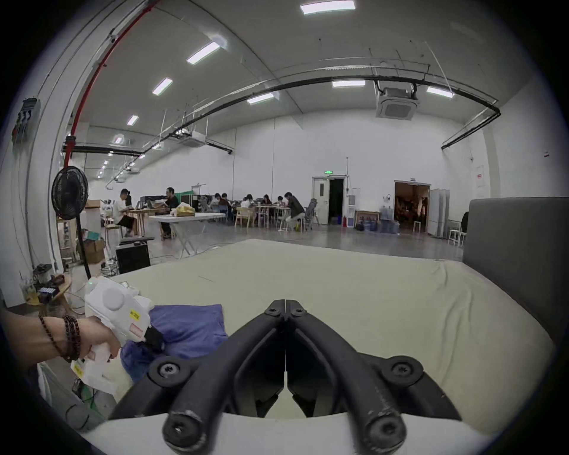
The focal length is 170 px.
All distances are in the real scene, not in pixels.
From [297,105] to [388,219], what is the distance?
6075 mm

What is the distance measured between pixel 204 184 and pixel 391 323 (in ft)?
35.460

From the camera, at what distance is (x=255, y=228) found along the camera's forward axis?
5.496m

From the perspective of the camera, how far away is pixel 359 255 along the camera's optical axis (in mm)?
1153

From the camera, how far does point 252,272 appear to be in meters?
0.833

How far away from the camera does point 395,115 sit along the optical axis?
2.980 metres

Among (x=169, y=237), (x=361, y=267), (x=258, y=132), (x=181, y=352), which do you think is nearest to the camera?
(x=181, y=352)

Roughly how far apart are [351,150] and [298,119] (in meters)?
2.667

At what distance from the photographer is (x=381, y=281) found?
2.354 ft

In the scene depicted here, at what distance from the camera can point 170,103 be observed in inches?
183.95

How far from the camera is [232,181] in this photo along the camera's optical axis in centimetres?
864.6

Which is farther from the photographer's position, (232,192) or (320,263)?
(232,192)

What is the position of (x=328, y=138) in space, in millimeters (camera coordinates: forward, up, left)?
(6464, 3828, -1900)

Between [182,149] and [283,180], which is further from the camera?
[182,149]

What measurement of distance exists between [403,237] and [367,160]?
3.353 metres

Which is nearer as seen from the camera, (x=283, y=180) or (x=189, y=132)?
(x=189, y=132)

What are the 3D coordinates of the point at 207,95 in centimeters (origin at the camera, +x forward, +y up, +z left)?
(474.6, 509.4, 299.1)

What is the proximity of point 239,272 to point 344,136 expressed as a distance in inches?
286.86

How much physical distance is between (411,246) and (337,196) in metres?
3.932

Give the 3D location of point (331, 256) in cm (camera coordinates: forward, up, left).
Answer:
(115.1, -20.4, -33.3)

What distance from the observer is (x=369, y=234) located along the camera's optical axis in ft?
17.128

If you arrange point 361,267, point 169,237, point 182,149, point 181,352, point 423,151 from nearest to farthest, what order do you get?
point 181,352 → point 361,267 → point 169,237 → point 423,151 → point 182,149

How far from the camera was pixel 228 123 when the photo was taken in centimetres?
765.3
